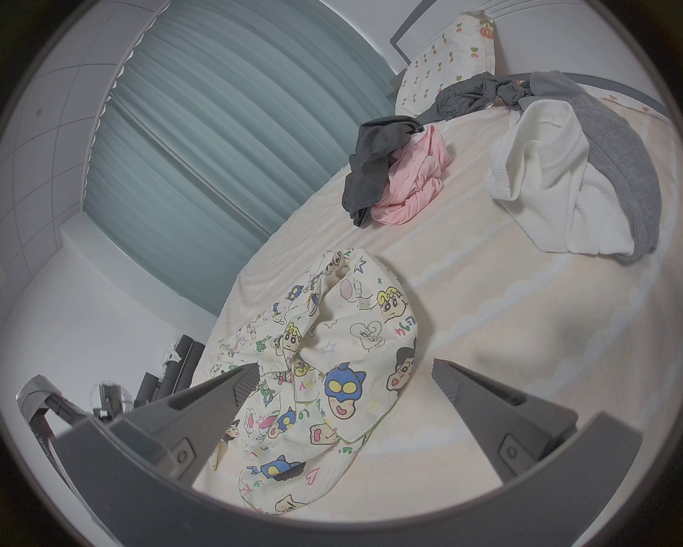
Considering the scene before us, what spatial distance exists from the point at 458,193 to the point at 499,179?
0.104 m

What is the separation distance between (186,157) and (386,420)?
1989mm

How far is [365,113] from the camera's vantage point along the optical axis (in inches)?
44.23

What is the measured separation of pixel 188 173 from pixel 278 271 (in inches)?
59.11

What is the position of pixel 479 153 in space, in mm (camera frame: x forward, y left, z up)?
(245, -249, 216)

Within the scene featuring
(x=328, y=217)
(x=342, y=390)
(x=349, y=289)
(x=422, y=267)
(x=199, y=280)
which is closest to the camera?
(x=342, y=390)

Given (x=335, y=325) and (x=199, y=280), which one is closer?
(x=335, y=325)

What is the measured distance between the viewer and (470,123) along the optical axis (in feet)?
1.053

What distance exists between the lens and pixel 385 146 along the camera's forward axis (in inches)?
9.88

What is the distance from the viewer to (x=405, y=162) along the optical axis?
27.7cm

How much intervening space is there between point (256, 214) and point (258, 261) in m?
0.677

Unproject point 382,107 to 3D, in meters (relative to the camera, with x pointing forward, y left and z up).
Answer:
(1.109, -0.317, 1.286)

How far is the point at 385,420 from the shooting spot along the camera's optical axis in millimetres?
136

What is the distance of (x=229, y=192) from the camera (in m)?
1.349

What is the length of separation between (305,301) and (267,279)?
40.7 cm

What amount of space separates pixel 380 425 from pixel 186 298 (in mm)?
2931

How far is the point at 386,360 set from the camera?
0.143 metres

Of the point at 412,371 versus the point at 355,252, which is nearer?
the point at 412,371

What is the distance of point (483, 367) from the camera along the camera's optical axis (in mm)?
110

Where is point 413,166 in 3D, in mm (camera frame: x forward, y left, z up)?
(268, -119, 177)

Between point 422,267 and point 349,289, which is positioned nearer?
point 422,267

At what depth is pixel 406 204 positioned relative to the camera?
0.909ft

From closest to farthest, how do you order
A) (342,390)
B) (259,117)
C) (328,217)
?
(342,390) < (328,217) < (259,117)
